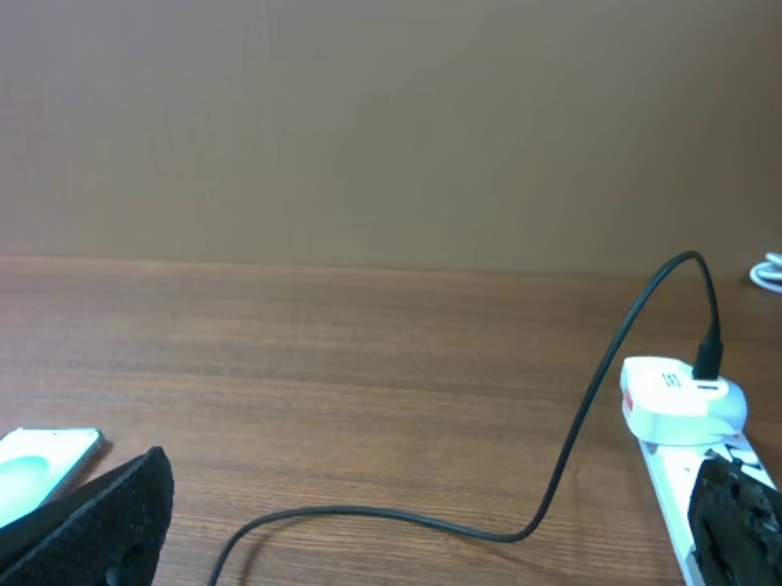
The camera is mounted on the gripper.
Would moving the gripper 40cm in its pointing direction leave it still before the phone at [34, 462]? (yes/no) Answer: No.
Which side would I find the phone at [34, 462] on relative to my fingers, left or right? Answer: Left.
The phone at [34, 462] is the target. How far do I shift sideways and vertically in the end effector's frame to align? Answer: Left: 25.9cm, then down: 17.6cm.
